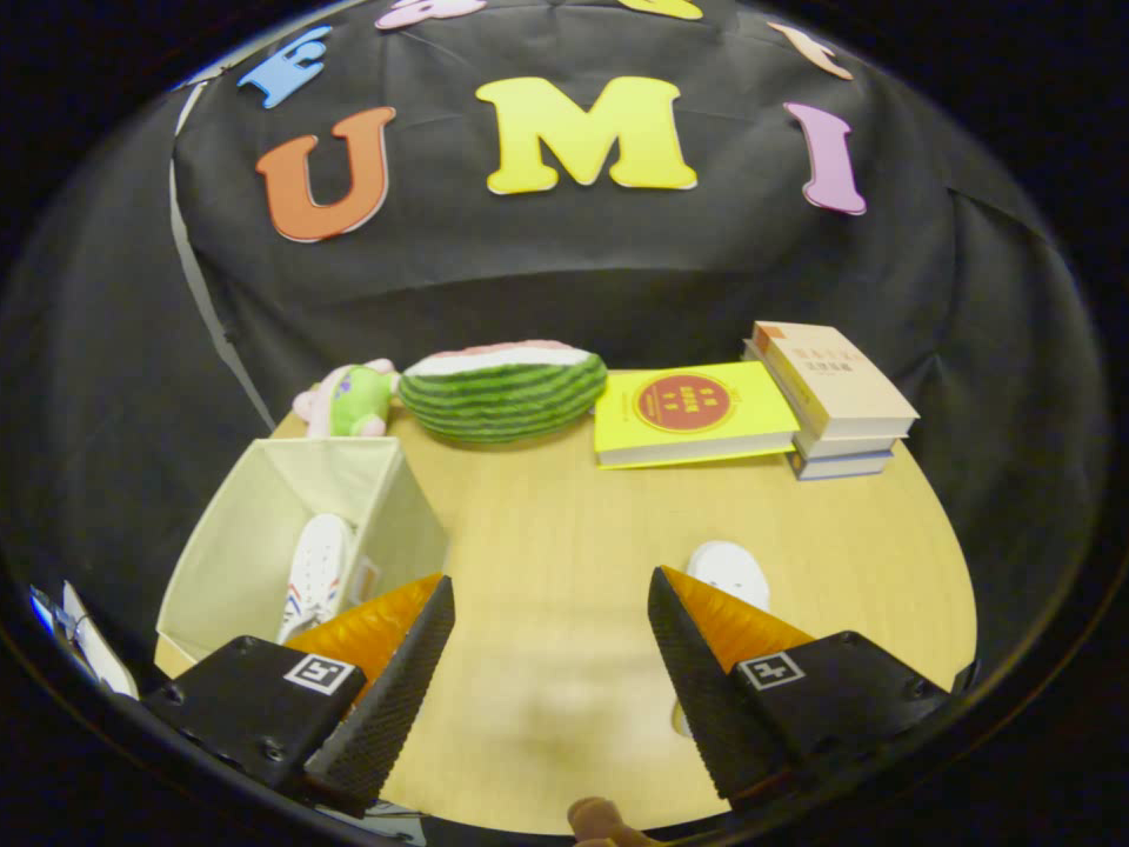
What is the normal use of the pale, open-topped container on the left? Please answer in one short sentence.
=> It is normally used for storing and organising items.
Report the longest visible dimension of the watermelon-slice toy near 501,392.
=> 28.1 cm
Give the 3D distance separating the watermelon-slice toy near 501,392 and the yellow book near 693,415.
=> 25.2 cm
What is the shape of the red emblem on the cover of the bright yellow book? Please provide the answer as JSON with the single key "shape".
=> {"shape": "round"}
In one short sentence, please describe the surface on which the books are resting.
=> The books are resting on a light wood-coloured tabletop.
